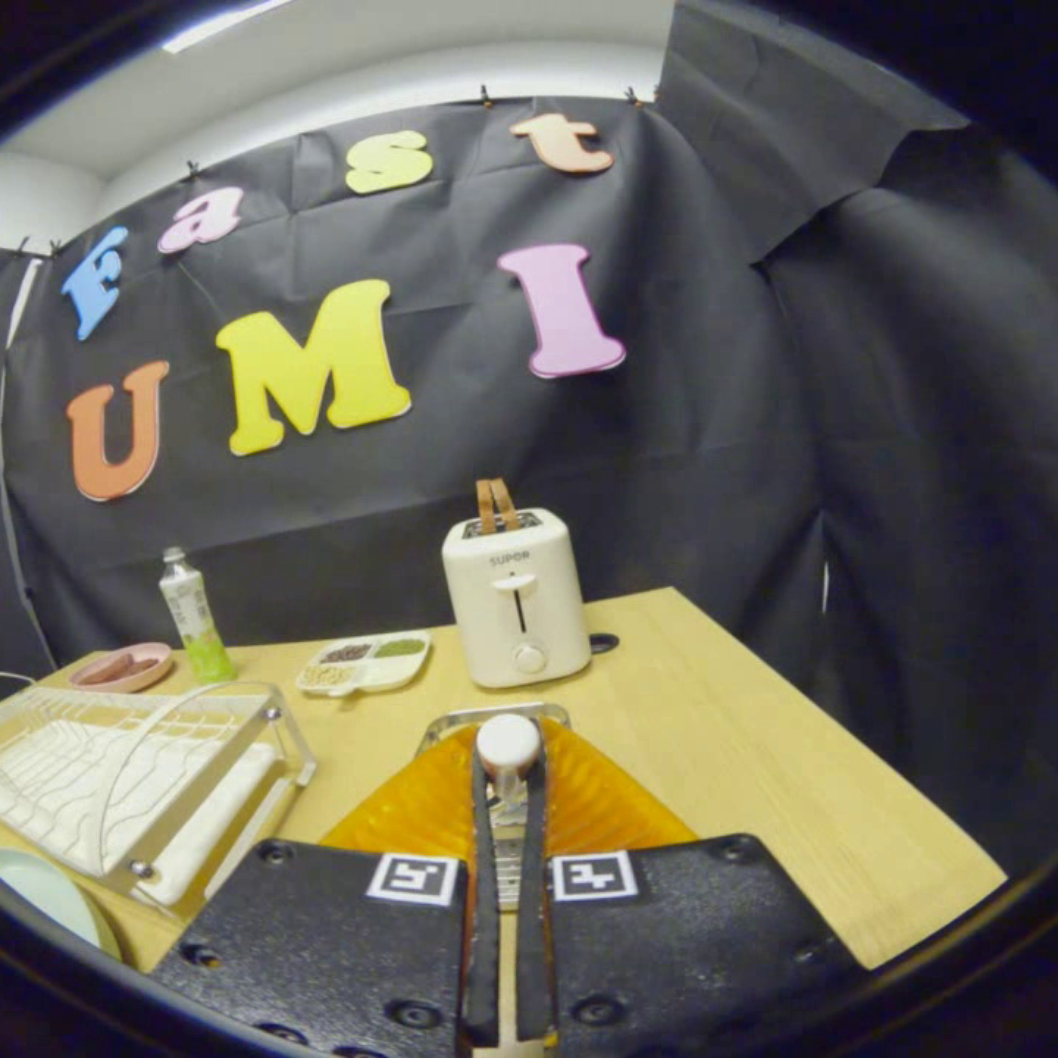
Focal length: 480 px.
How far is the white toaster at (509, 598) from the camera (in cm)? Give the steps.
Actual size: about 11.3 cm
Opposite edges: (455, 610), (577, 585)
Apparent size = sqrt((577 - 455)^2 + (610 - 585)^2) = 125 px
Depth = focal length * actual size / apparent size = 480 * 11.3 / 125 = 43.4 cm
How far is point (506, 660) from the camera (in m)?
0.424
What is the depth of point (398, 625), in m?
0.742
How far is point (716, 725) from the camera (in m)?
0.311
